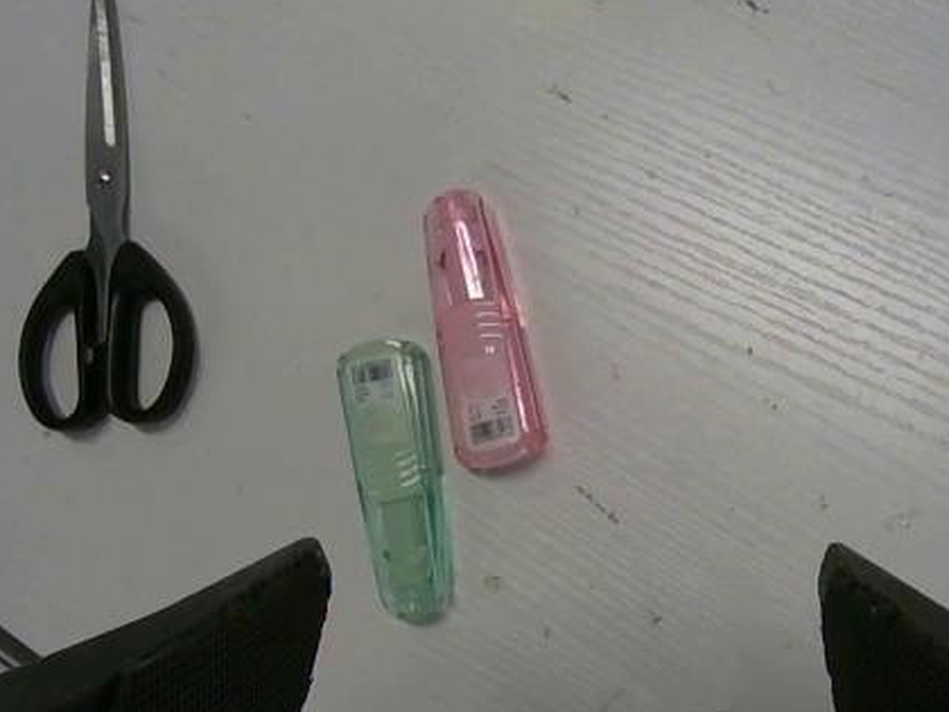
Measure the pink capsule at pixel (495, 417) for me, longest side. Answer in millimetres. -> Roughly 86 millimetres
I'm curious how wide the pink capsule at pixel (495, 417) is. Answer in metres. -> Roughly 0.026 metres
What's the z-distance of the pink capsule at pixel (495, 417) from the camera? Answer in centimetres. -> Roughly 25.6 centimetres
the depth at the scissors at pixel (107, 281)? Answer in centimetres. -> Roughly 29.5 centimetres
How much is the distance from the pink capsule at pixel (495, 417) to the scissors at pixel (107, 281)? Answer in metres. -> Roughly 0.149 metres
